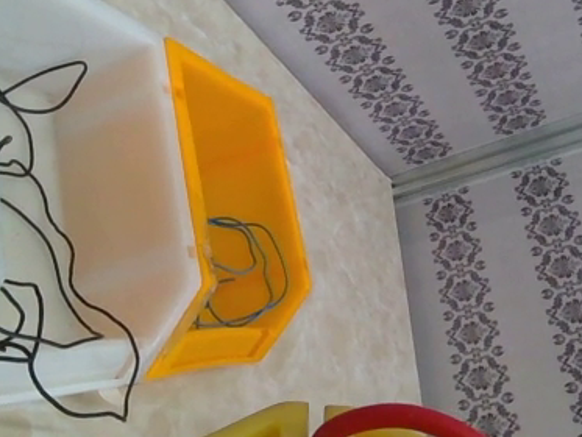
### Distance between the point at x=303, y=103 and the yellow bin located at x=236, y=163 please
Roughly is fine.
The distance is about 284 mm.

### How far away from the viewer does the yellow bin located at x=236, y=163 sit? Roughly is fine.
About 438 mm from the camera.

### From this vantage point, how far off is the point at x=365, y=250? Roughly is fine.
747 mm.

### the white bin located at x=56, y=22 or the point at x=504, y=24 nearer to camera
The white bin located at x=56, y=22 sits closer.

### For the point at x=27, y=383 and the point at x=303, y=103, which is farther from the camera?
The point at x=303, y=103 is deeper.

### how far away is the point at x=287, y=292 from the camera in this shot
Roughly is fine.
Maybe 410 mm.

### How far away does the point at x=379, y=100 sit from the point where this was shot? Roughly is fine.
Around 771 mm.

